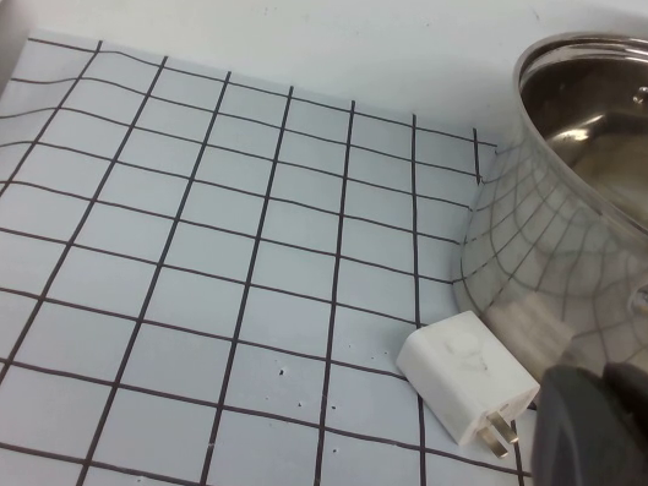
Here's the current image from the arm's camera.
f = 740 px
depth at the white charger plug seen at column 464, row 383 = 0.357 metres.
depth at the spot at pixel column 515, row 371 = 0.372 metres.
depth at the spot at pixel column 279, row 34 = 0.552 metres.
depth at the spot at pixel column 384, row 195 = 0.496 metres.
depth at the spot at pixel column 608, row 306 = 0.347 metres.
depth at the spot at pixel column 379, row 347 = 0.392 metres.
